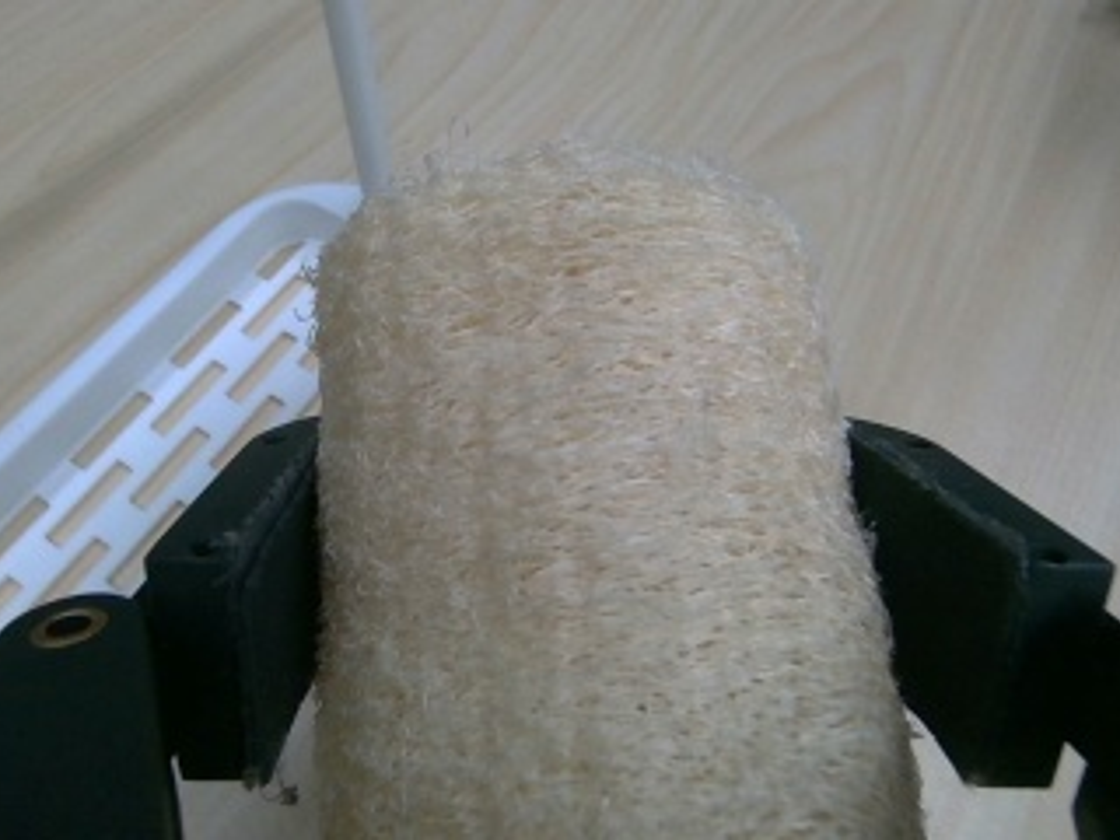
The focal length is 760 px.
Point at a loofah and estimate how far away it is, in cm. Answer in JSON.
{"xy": [603, 673], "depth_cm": 5.1}
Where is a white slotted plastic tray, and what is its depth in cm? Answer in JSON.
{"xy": [36, 530], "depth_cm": 16.5}
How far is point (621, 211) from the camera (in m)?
0.061
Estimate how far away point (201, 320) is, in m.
0.190
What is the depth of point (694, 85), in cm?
24.0
